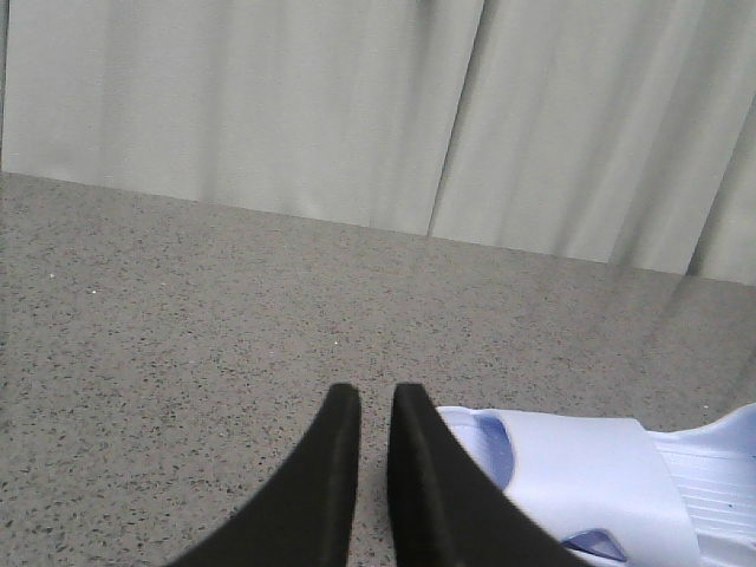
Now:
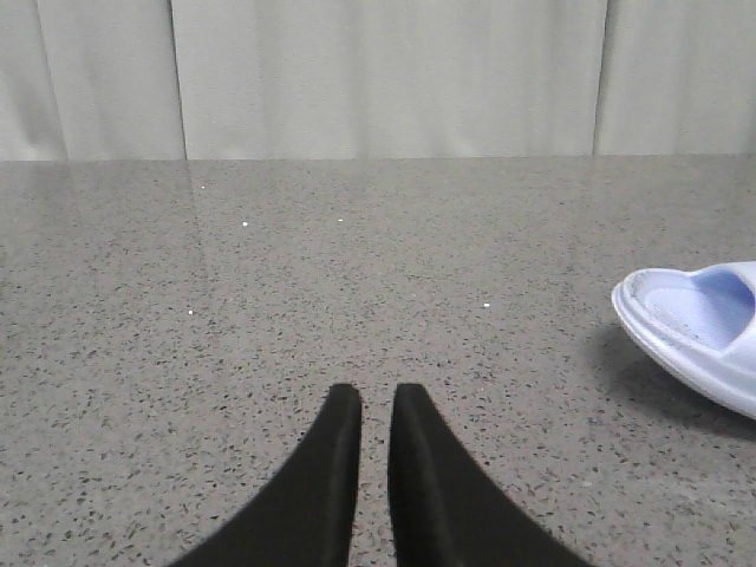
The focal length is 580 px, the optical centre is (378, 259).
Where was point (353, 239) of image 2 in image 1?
[176, 308]
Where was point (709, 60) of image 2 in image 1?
[534, 171]
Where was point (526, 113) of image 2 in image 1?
[374, 187]
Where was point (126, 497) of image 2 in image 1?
out of view
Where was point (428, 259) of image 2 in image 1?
[249, 345]
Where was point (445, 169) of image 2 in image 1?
[289, 229]
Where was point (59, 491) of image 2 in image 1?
out of view
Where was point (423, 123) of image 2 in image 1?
[275, 176]
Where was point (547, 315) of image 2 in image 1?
hidden
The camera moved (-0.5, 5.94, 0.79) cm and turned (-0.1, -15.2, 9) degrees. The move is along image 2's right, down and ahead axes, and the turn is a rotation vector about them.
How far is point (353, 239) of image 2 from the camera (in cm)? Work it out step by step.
Same point in image 1: (176, 308)
Lens distortion: small
With the camera's turn undone = (176, 308) rotated by (0.1, 15.2, -9) degrees = (346, 322)
Shift in y = 322 - 239 = 83 px
Pixels from centre = 322 - 259 = 63 px
Depth = (focal length * move down - pixels from centre * move ahead) / shift = (580 * 5.94 - 63 * 0.79) / 83 = (3445.2 - 49.77) / 83 = 3395.43 / 83 = 40.9 cm
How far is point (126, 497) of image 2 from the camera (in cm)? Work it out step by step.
Same point in image 1: out of view, so can't triangulate
Estimated depth ≈ 20.0 cm
